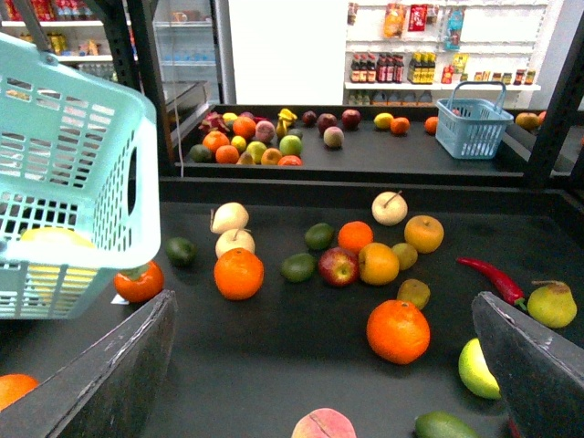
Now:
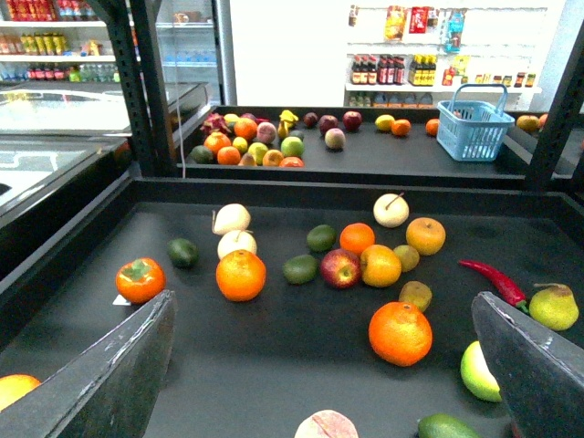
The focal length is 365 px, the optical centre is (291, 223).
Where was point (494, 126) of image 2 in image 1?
[492, 123]
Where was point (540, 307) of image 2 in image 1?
[538, 305]
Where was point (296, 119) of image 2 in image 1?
[294, 118]
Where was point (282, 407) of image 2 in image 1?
[280, 405]
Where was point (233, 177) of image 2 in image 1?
[231, 176]
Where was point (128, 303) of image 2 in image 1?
[126, 302]
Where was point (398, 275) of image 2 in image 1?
[396, 273]
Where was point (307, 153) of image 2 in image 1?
[306, 152]
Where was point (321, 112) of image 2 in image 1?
[320, 111]
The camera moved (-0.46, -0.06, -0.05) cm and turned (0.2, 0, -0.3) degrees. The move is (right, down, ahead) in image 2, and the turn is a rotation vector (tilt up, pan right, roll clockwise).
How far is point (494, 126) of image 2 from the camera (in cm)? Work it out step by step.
Match in image 1: (492, 123)
Lens distortion: small
Without the rotation = (492, 123) rotated by (-0.2, 0, 0.3) degrees = (492, 125)
Parallax in x = 492 - 494 = -2 px, too small to triangulate
Estimated depth ≈ 134.4 cm
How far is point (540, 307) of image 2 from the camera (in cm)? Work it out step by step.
Match in image 1: (538, 305)
Lens distortion: small
Without the rotation = (538, 305) rotated by (-0.2, 0, 0.3) degrees = (538, 308)
Parallax in x = 538 - 540 = -2 px, too small to triangulate
Estimated depth ≈ 64.0 cm
